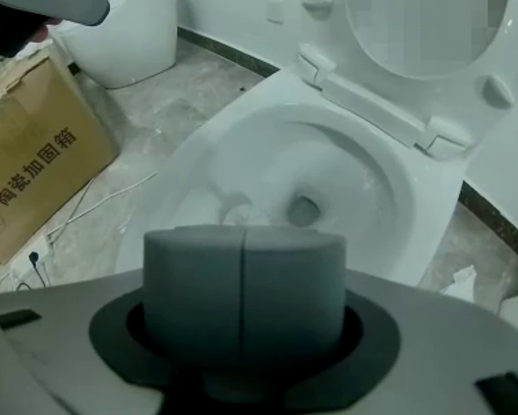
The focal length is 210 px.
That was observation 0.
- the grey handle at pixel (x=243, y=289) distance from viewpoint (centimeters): 7
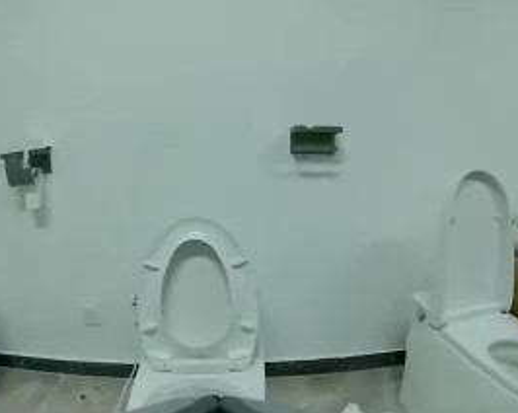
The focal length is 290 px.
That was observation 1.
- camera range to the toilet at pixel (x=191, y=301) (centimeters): 83
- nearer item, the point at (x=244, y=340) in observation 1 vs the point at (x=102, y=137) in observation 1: point at (x=244, y=340) in observation 1
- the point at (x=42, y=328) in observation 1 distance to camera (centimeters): 108
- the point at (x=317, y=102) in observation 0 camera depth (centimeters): 31
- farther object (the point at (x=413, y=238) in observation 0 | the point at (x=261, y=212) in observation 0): point at (x=261, y=212) in observation 0
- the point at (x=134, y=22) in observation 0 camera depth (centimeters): 59
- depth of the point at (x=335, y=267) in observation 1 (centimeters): 120
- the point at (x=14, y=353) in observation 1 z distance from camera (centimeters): 107
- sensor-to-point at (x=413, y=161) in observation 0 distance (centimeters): 27
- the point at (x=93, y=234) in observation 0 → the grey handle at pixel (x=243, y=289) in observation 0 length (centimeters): 77
